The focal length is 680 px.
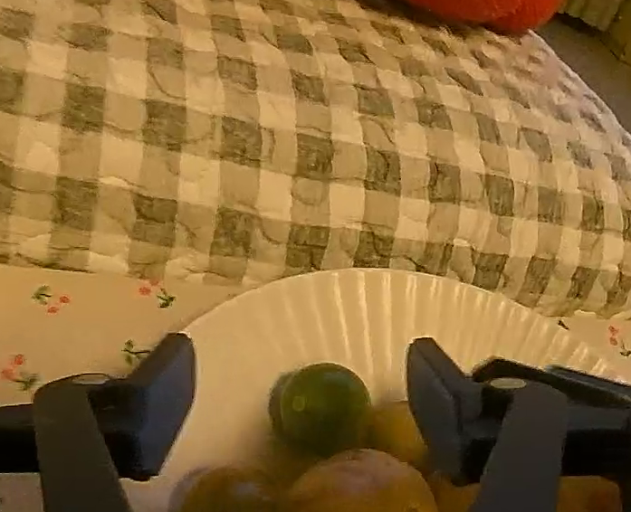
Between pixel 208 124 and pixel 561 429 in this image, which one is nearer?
pixel 561 429

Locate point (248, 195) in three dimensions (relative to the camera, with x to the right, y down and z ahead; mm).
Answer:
(-25, -22, 250)

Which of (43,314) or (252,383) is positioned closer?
(252,383)

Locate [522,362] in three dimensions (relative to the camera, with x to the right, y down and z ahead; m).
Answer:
(0.075, 0.040, 0.237)

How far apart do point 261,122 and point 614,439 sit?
7.61 inches

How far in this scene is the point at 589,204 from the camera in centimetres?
31.9

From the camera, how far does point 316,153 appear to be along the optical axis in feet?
0.86

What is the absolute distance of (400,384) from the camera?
222 millimetres

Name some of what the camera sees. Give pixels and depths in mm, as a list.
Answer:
- green lime [320, 404]: 188 mm
- grey-and-white checked quilt [139, 120]: 234 mm
- white paper plate [320, 310]: 216 mm

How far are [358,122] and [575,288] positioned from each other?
0.460ft

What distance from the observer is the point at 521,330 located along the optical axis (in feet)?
0.79

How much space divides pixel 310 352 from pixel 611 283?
0.20 m

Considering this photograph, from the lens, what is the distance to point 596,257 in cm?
31.9

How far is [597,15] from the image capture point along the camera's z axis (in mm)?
2054

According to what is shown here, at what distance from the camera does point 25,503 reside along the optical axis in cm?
17.4

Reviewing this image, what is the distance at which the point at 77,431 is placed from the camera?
0.282 feet

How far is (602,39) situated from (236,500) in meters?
2.39

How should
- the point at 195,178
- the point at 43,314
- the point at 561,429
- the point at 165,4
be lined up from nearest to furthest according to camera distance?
the point at 561,429 → the point at 43,314 → the point at 195,178 → the point at 165,4
